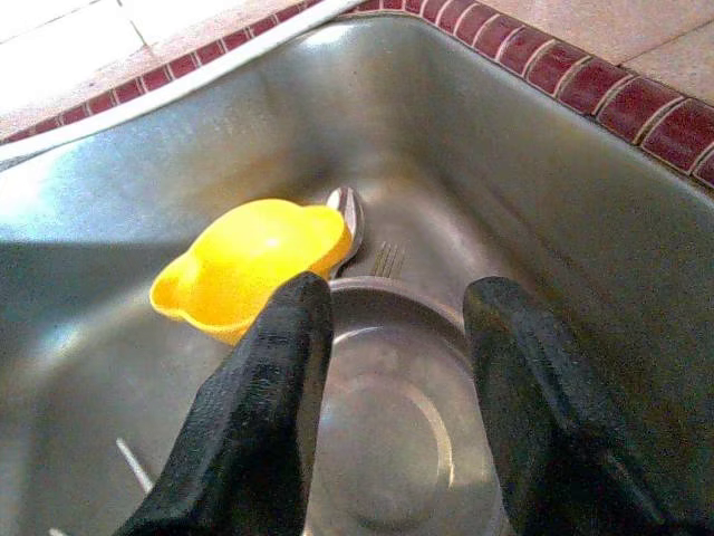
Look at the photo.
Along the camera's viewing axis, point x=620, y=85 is one hundred fifty-four millimetres out.
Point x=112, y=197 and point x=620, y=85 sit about two hundred ninety-five millimetres from each other.
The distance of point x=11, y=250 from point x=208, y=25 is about two hundred six millimetres.
